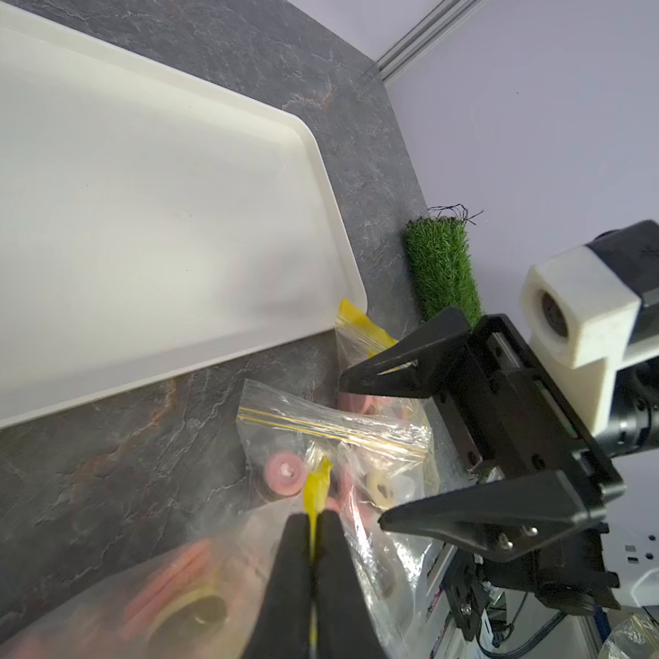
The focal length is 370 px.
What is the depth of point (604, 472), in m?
0.14
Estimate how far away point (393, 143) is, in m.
0.67
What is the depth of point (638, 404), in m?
0.17
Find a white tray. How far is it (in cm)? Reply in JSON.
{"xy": [55, 225], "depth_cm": 22.1}
